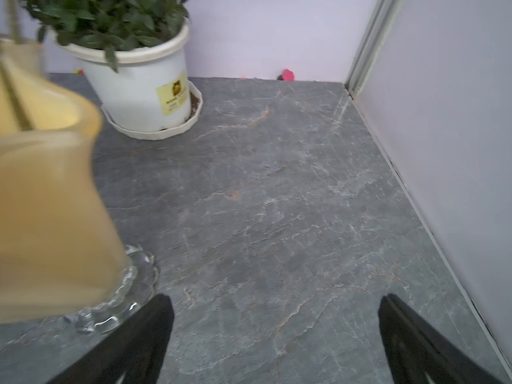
> The leafy plant at pixel (110, 24): left or right of the hand?
Left, that's it.
> In the picture from the camera on the wrist, what's the up/down difference between the leafy plant at pixel (110, 24) and the gripper's direction line (cm)?
Estimate: 13.0 centimetres up.
> With 10 centimetres more along my pointing direction, would I still be short of the leafy plant at pixel (110, 24)?
Yes.
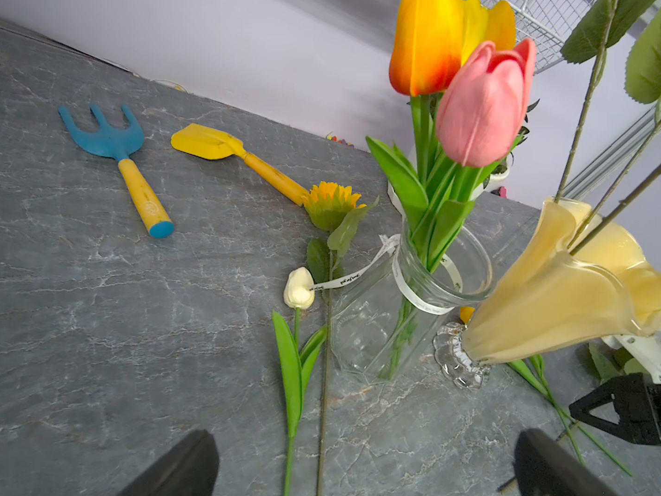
> The white tulip at pixel (298, 296): left or right of the hand?
Left, that's it.
> In the picture from the camera on the wrist, what's the up/down difference between the pink tulip at pixel (482, 112) and the gripper's direction line (cm)?
Estimate: 8.4 centimetres up.
> With 40 centimetres more along my pointing direction, would I still be short of the white tulip at pixel (298, 296)?
No.
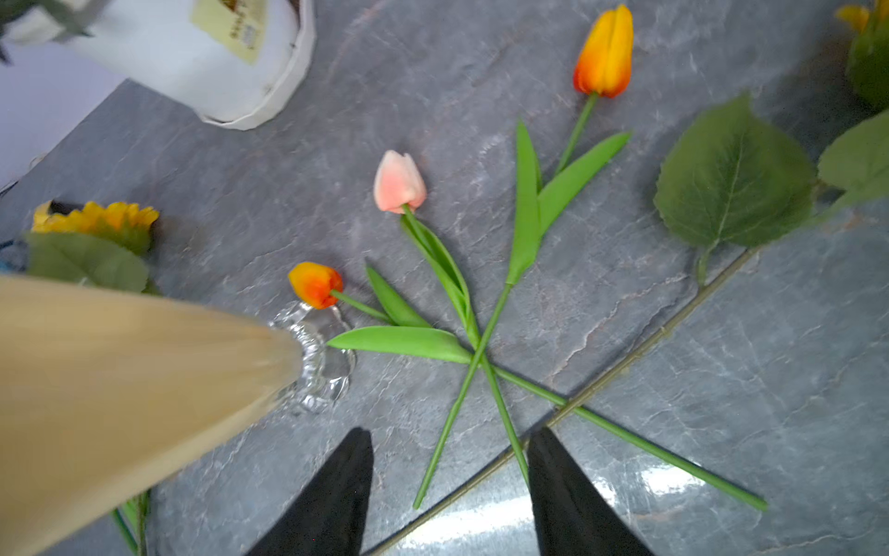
> The orange tulip at pixel (606, 54): left or right of the hand?
Right, that's it.
> In the picture from the camera on the wrist, what's the up/down difference between the orange tulip at pixel (606, 54) and the gripper's direction line (cm)?
Estimate: 11.2 centimetres up.
> With 6.3 centimetres more along my pointing direction, would I still be short of the broad leaf at pixel (736, 178)?
Yes.
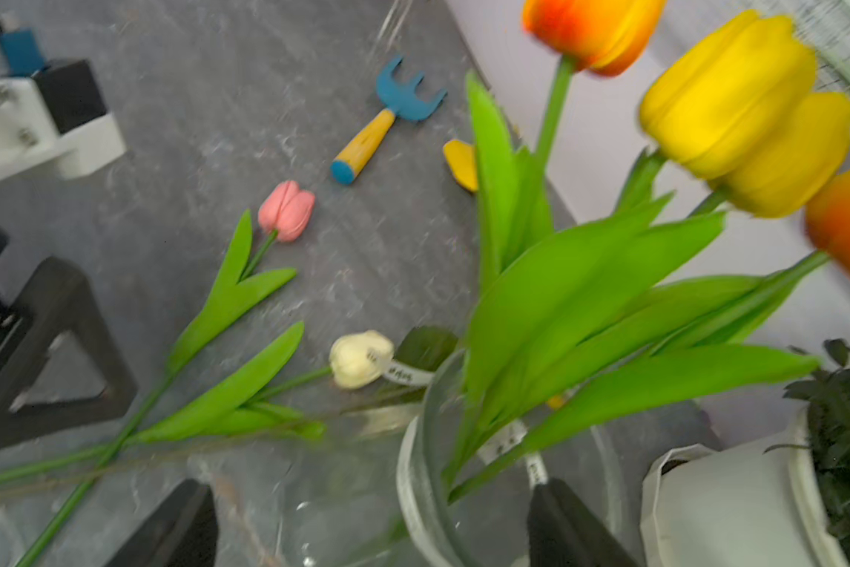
> The tulip stem at pixel (535, 177): left or right of the hand?
Right, that's it.
> In the picture from the camera on the wrist, what's the up/down difference between the tulip stem at pixel (535, 177) and the gripper's direction line (cm)?
Estimate: 2.6 centimetres up.
> With 4 centimetres more along my pointing direction, would I still be short of the tulip stem at pixel (535, 177)?
Yes.
